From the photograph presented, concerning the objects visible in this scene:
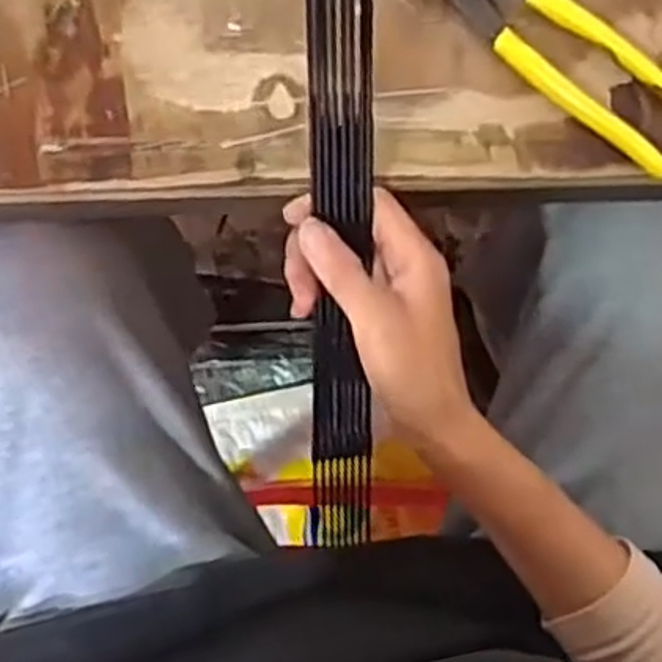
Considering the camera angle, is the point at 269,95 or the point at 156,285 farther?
the point at 156,285

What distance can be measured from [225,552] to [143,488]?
65 millimetres

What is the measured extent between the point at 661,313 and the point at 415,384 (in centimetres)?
16.4

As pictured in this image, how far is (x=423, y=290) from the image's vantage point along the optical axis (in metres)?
0.43

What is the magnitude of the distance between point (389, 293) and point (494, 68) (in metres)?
0.13

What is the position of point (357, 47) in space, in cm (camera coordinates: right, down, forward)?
(1.2, -12.1, 39.0)

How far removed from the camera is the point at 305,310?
463 mm

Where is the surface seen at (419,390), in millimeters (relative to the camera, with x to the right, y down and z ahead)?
(42, 29, 431)

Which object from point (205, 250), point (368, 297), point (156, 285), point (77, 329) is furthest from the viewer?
point (205, 250)

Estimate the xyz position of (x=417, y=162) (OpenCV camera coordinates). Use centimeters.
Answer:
(4.3, -8.4, 44.9)

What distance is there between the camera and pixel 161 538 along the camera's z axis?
1.683 ft

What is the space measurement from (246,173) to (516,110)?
139 millimetres

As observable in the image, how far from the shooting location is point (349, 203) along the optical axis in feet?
1.42

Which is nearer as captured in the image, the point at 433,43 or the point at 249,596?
the point at 433,43

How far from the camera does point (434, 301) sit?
433 millimetres

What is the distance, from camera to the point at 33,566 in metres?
0.51

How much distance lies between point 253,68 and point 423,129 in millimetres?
89

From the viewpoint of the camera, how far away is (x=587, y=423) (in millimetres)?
512

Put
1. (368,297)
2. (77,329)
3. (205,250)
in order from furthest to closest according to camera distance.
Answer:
1. (205,250)
2. (77,329)
3. (368,297)

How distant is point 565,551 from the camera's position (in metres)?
0.44

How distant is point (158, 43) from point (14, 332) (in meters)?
0.16

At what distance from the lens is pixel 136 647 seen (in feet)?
1.70

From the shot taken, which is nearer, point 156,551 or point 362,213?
point 362,213
